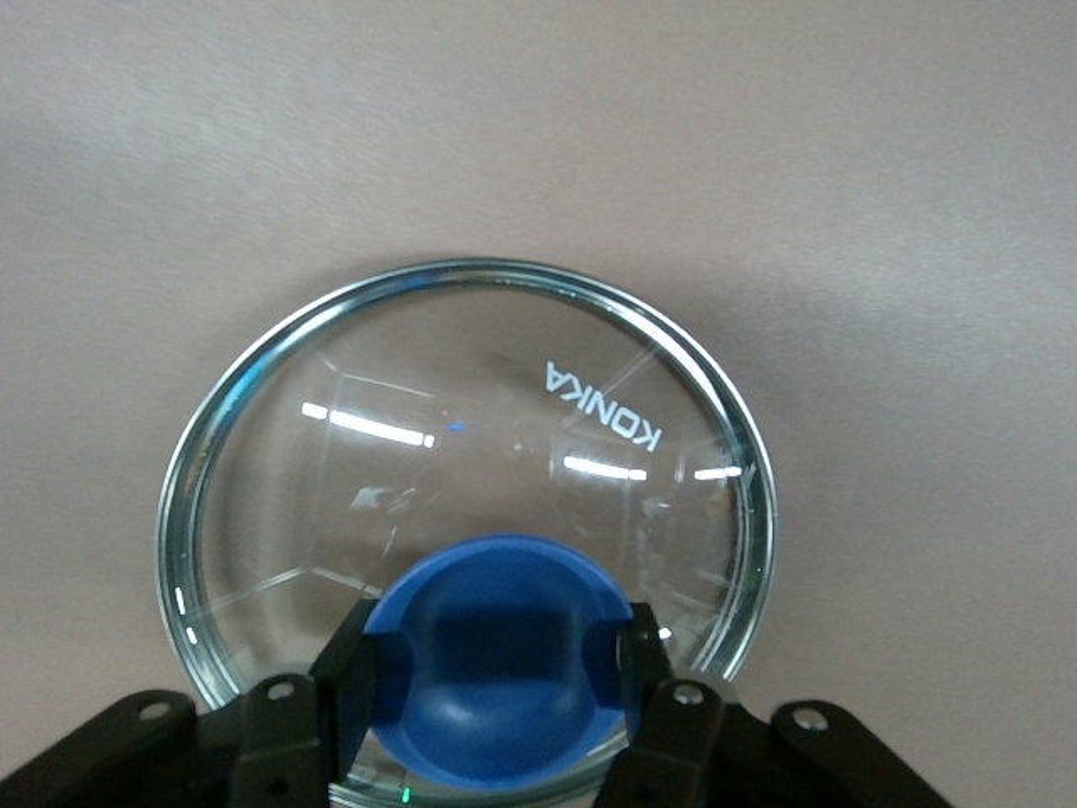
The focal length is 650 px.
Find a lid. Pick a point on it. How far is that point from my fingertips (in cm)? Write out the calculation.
Where the fingertips would meet: at (502, 657), depth ≈ 16.4 cm
Lid: at (440, 404), depth ≈ 18.2 cm
Ahead = object depth - fingertip depth = 18.2 - 16.4 = 1.8 cm
Right of the fingertips ≈ -1.9 cm
Down from the fingertips ≈ -6.4 cm
Straight-line distance = √(ahead² + right² + down²) = √(1.8² + (-1.9)² + (-6.4)²) = 6.9 cm
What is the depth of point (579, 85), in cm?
17.0
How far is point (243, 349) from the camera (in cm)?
18.0
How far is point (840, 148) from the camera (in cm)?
17.9
